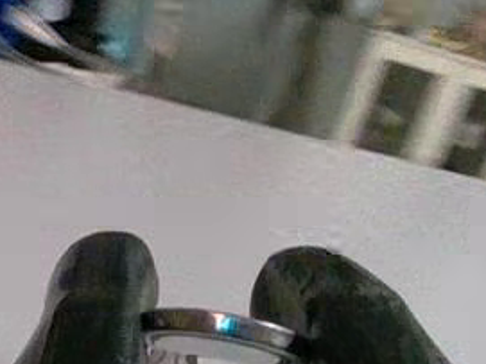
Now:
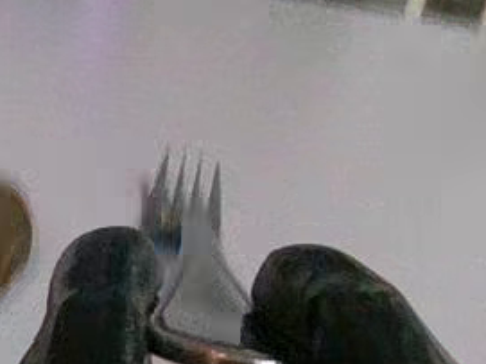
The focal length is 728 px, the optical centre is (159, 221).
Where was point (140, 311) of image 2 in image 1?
on the gripper
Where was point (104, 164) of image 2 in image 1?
out of view
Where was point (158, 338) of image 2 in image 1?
on the gripper
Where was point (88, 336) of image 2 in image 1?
on the gripper
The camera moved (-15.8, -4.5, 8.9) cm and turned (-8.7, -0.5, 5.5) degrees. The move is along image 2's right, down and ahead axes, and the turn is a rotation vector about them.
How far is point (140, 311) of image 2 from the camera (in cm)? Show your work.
Match in image 1: it moves with the camera, so can't triangulate
Depth by eye ≈ 8.4 cm
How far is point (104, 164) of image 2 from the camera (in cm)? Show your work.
Match in image 1: out of view, so can't triangulate
Depth by eye ≈ 26.1 cm
